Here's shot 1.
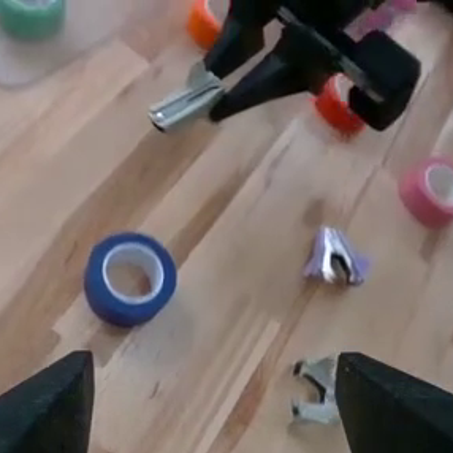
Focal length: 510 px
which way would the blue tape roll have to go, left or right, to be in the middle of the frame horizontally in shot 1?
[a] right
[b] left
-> [a] right
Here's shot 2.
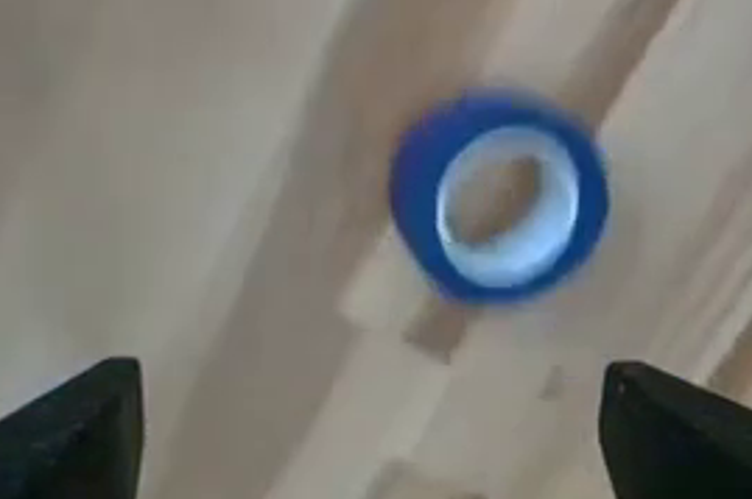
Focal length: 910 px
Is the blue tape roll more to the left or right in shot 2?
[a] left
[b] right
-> [b] right
